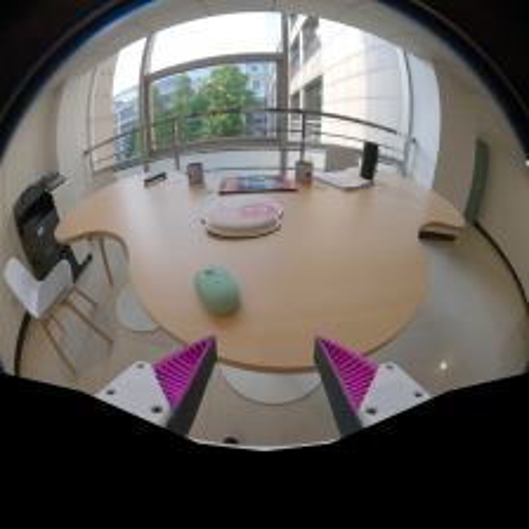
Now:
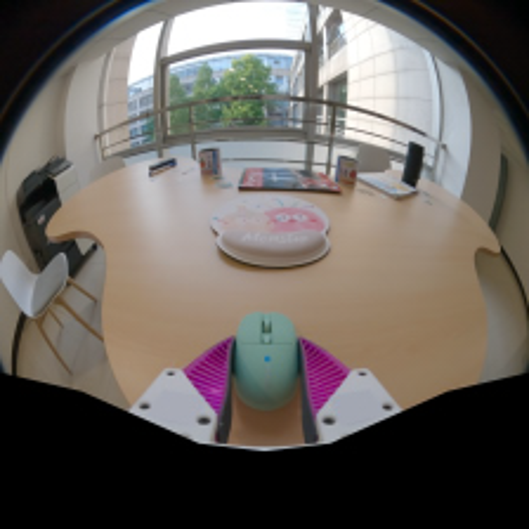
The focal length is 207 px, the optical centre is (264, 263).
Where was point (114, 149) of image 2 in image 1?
[103, 165]
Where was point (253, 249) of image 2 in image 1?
[228, 227]
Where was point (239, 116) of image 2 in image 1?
[218, 126]
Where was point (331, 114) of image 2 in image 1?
[302, 121]
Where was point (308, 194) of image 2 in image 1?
[272, 194]
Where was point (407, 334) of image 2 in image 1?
[332, 269]
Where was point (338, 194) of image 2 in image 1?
[296, 192]
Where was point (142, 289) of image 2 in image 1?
[158, 256]
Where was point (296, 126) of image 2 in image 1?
[271, 134]
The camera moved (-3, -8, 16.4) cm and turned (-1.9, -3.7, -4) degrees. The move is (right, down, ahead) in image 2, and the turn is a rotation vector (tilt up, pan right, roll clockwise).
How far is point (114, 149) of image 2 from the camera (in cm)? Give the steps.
Match in image 1: (103, 165)
Lens distortion: too large to triangulate
Depth ≈ 171.8 cm
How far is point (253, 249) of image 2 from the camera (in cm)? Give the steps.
Match in image 1: (228, 227)
Lens distortion: small
Without the rotation = (228, 227) rotated by (1.9, 3.7, 4) degrees = (244, 218)
Parallax in y = 218 − 249 = -31 px
Pixels from centre = 218 − 263 = -45 px
Depth = (focal length × move down − pixels from centre × move ahead) ÷ parallax = (207 × (-8) − (-45) × 16.4) ÷ (-31) = (-1656 − (-738)) ÷ (-31) = -918 ÷ (-31) = 29.6 cm
